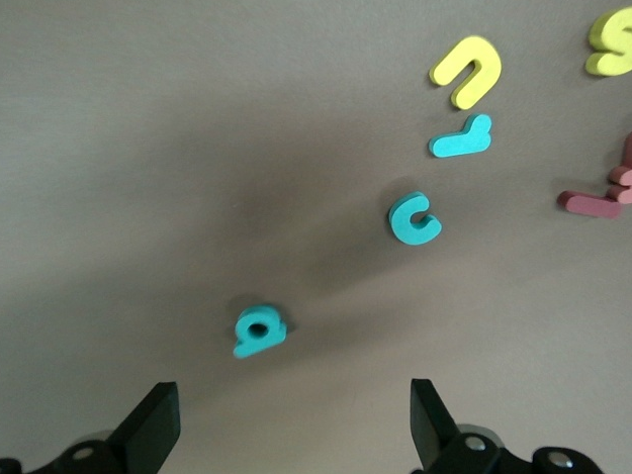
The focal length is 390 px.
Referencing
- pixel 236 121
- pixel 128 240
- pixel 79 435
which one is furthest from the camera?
pixel 79 435

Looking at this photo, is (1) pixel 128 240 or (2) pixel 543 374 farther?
(2) pixel 543 374

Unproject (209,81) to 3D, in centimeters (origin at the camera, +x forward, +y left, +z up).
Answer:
(16.8, 4.5, 6.7)

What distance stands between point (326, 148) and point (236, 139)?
4.1cm

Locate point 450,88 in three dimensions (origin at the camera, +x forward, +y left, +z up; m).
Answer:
(0.170, -0.059, 0.065)

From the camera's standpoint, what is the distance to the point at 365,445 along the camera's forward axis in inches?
10.47

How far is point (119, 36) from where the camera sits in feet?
0.526

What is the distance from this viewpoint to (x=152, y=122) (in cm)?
17.5

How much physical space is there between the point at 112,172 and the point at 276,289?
99mm

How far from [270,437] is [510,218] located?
0.668 feet

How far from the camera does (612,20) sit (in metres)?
0.156

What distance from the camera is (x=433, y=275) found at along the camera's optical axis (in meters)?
0.210

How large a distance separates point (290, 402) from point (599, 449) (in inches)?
8.78

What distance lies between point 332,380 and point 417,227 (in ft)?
0.368

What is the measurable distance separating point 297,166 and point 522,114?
10.5 centimetres

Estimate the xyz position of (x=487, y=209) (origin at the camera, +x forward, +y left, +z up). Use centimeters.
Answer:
(19.4, -8.6, 1.4)

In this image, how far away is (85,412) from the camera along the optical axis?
249 mm

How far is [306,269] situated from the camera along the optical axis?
8.15 inches

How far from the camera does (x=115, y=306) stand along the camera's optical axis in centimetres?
21.6

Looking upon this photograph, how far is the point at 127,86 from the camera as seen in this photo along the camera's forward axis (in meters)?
0.168

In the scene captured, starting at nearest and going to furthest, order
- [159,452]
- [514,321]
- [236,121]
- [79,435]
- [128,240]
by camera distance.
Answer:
[159,452] < [236,121] < [128,240] < [514,321] < [79,435]

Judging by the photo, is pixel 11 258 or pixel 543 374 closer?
pixel 11 258

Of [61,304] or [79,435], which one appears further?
[79,435]
